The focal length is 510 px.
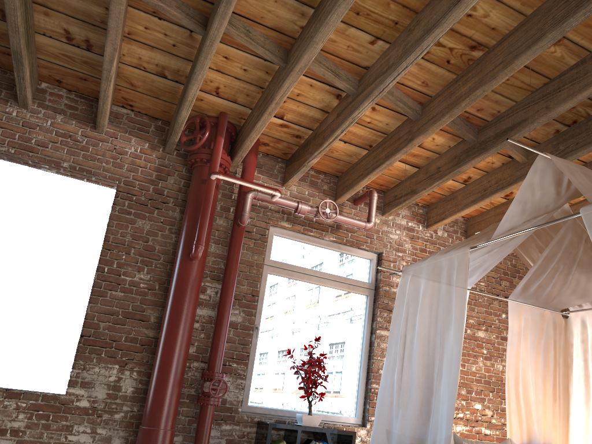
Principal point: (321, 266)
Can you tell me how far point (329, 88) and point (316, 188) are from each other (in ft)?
4.54

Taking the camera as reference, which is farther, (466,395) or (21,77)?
(466,395)

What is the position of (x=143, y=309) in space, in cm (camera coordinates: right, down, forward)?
(-150, 37, 430)

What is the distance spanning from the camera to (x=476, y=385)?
566 cm

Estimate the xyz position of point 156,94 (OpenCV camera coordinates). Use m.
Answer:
(-1.40, -1.45, 4.31)

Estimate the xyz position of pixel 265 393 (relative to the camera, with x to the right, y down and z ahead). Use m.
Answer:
(-0.51, 1.18, 4.71)

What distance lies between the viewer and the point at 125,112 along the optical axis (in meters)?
4.56

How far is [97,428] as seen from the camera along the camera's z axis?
3.99m

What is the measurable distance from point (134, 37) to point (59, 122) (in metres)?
1.14

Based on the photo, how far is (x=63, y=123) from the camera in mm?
4318

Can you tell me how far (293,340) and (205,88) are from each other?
2407 mm

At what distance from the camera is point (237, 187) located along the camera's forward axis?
4.89 m

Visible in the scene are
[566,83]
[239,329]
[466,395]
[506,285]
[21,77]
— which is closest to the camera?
[566,83]

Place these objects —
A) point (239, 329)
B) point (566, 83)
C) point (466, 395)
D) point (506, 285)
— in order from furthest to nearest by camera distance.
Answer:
1. point (506, 285)
2. point (466, 395)
3. point (239, 329)
4. point (566, 83)

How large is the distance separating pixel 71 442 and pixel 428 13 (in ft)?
12.9

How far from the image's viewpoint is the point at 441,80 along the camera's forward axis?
382 centimetres

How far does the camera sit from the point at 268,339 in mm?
4824

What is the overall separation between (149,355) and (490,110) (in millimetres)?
3433

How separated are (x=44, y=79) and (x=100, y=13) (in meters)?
1.12

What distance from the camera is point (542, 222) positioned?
380cm

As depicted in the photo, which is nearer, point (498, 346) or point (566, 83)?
point (566, 83)

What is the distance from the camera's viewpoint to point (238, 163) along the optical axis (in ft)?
15.5

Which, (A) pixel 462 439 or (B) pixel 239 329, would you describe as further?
(B) pixel 239 329
